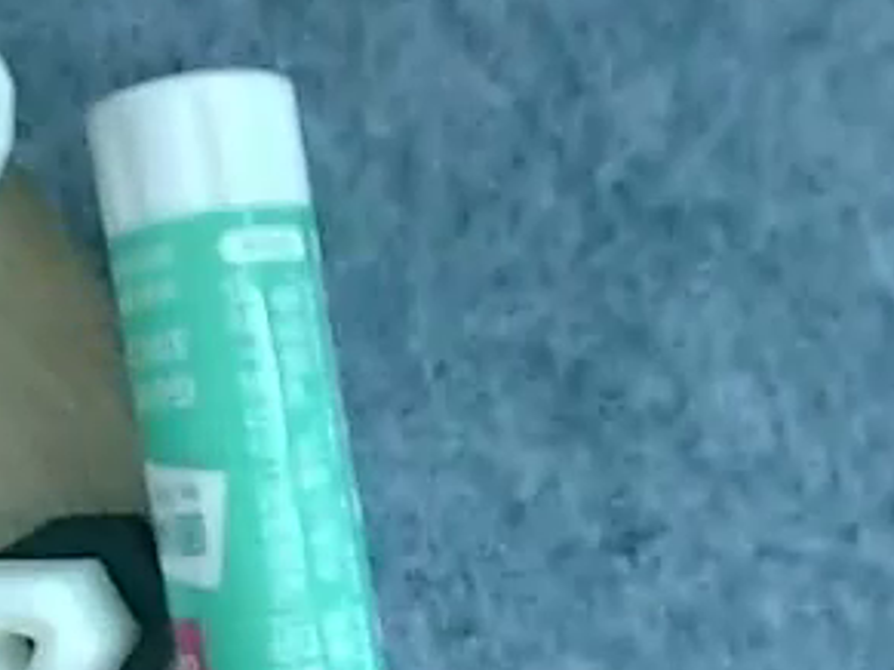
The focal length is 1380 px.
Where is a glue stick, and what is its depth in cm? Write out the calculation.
Location: (201, 152)
Edge pixels: (159, 535), (356, 503)
Apparent span = √((356 - 159)² + (535 - 503)²) = 200 px
Physical span ≈ 1.9 cm
Distance from the camera = focal length × physical span / apparent span = 1380 × 1.9 / 200 = 13.1 cm
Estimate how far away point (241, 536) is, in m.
0.127
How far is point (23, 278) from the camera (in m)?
0.143
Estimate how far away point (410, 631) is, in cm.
13.8
